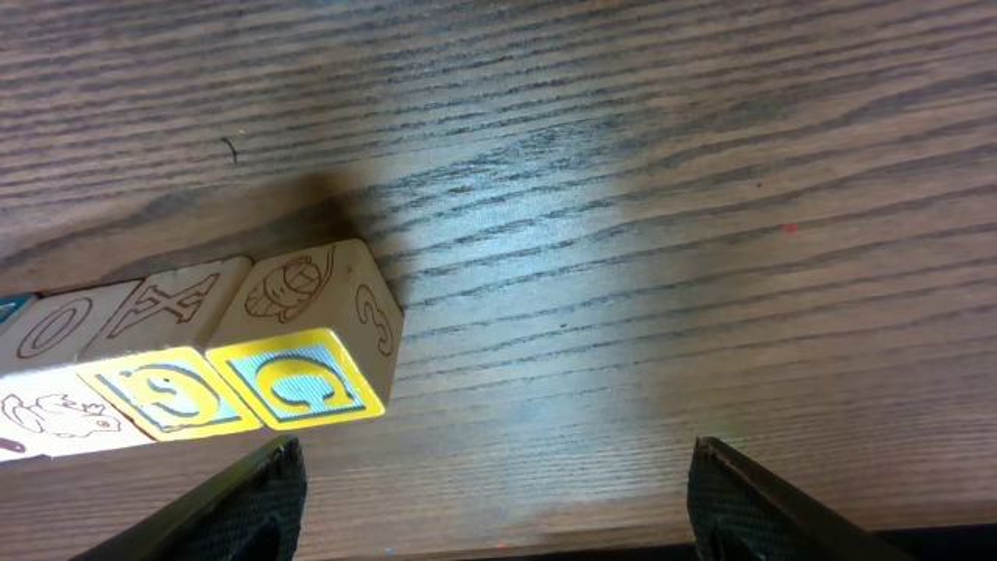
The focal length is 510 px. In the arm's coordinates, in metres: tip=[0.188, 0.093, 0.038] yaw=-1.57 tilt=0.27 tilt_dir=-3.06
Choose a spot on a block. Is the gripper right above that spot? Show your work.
Block: at (302, 348)
Going straight down, the gripper lands at: (490, 290)
Gap right in the image ≈ -0.038 m
Gap up in the image ≈ 0.012 m (as if seen from straight overhead; perspective puts the point's pixel below the landing spot)
Image right, in the arm's axes = (cos(yaw), sin(yaw)) = (cos(-1.57), sin(-1.57)) = (0.001, -1.000)
Image up, in the arm's axes = (-sin(yaw), cos(yaw)) = (1.000, 0.001)
Move = gap right × image right + gap up × image up = -0.038 × (0.001, -1.000) + 0.012 × (1.000, 0.001) = (0.012, 0.038) m
Target = tip + move = (0.188, 0.093) + (0.012, 0.038) = (0.200, 0.131) m
Distance to move = √(0.012² + 0.038²) = 0.040 m
Lined up (within 0.02 m)? 0.040 ≥ 0.02, so no
